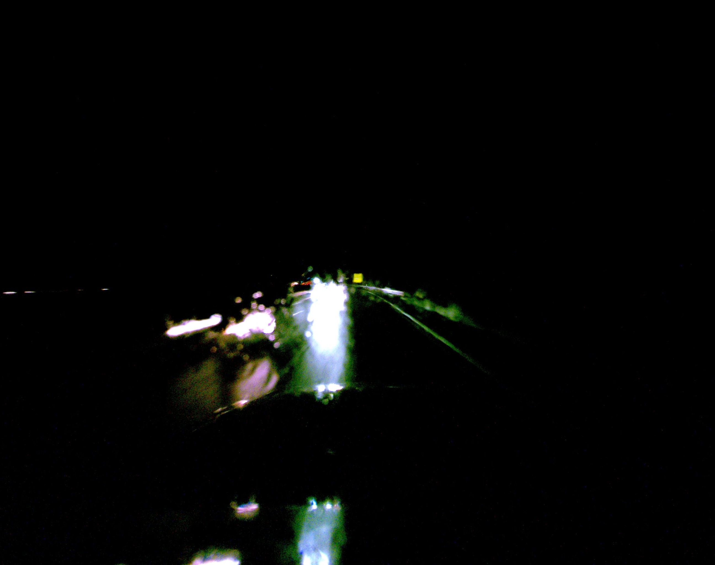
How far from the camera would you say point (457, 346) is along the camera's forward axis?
5947mm

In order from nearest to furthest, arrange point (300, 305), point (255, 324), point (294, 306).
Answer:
point (255, 324)
point (294, 306)
point (300, 305)

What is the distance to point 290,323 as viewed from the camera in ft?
29.0

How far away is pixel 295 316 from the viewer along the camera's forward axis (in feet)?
31.5

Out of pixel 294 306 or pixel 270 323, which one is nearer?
pixel 270 323

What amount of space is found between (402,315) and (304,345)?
21.3 feet

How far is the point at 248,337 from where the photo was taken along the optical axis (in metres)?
6.96

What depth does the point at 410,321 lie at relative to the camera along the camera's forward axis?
1054 cm

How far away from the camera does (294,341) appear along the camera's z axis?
7.10m

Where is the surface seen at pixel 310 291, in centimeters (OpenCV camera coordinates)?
(-1510, 308, 7748)

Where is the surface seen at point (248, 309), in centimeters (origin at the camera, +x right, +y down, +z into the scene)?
(-309, 76, 728)

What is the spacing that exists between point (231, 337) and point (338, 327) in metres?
3.64

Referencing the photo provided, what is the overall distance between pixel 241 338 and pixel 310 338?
5.75 feet

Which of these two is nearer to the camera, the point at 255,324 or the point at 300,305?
the point at 255,324

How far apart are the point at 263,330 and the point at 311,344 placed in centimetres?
132

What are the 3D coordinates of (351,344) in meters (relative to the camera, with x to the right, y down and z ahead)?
(-0.27, 1.57, 6.68)

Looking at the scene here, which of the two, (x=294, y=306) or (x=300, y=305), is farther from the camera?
(x=300, y=305)

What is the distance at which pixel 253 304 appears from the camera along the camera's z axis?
7.46 meters

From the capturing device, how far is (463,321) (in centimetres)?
798

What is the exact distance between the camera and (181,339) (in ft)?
27.7

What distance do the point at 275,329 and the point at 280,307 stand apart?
0.90 m

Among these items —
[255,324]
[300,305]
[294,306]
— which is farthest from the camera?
[300,305]

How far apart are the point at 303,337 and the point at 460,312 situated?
4.83 metres
